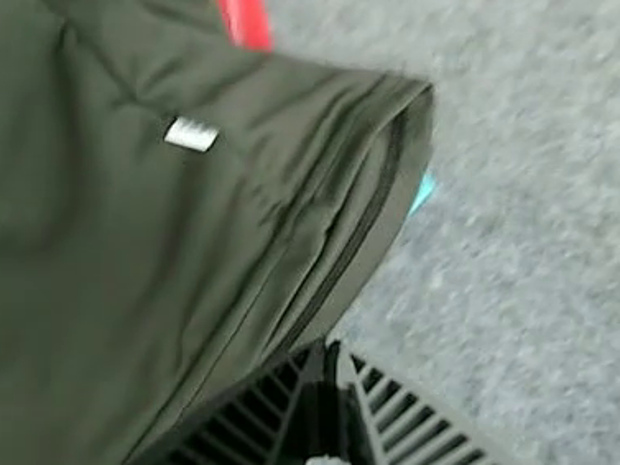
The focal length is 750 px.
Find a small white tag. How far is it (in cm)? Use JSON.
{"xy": [189, 133], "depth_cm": 27.2}
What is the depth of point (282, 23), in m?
0.298
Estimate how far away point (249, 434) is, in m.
0.106
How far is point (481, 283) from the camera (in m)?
0.261
